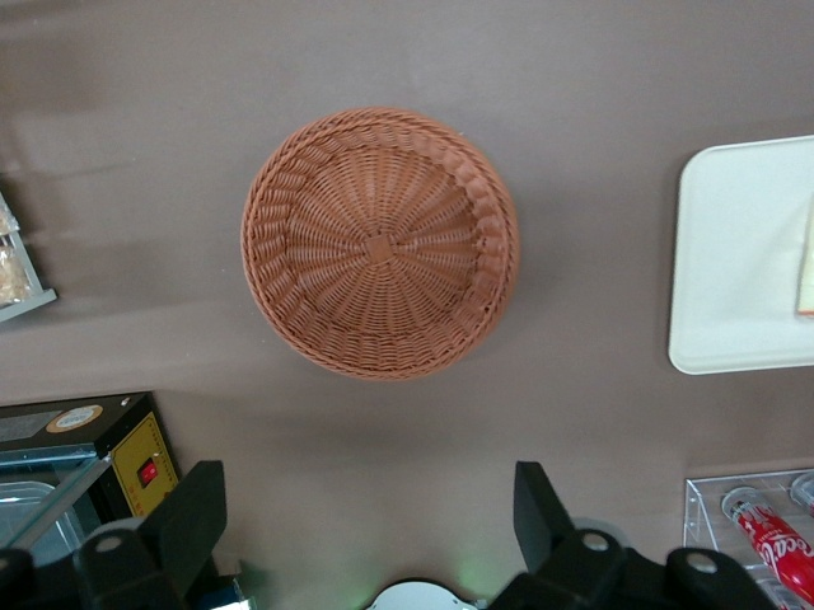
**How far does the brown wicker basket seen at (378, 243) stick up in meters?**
About 0.06 meters.

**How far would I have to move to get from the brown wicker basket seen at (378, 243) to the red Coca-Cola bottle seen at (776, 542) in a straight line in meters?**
About 0.58 meters.

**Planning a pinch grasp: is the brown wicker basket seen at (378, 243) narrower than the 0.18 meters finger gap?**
No.

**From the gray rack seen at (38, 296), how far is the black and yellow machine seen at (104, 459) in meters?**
About 0.21 meters.

